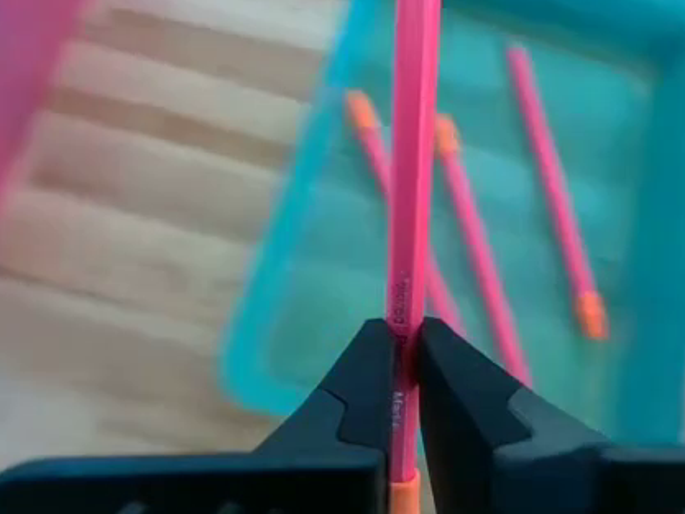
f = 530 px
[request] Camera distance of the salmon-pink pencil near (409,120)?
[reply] roughly 0.096m
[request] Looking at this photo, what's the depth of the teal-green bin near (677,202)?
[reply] roughly 0.275m
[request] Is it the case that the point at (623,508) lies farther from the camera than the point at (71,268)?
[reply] no
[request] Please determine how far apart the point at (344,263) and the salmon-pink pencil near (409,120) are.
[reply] roughly 0.190m
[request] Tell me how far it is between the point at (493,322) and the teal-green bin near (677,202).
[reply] roughly 0.116m
